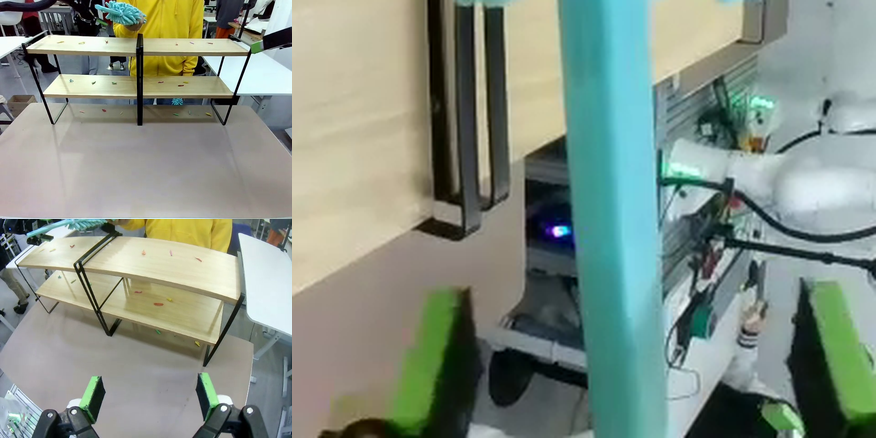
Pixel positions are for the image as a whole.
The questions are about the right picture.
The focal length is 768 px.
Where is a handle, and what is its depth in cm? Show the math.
Position in the image: (616, 299)
Endpoints: (577, 274), (662, 270)
Size in the image = sqrt((662 - 577)**2 + (274 - 270)**2) = 85 px
Actual size ~ 1.4 cm
Depth = focal length * actual size / size in the image = 768 * 1.4 / 85 = 12.6 cm
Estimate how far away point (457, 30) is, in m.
0.25
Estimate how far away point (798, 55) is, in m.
3.34
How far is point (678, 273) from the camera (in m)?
2.16
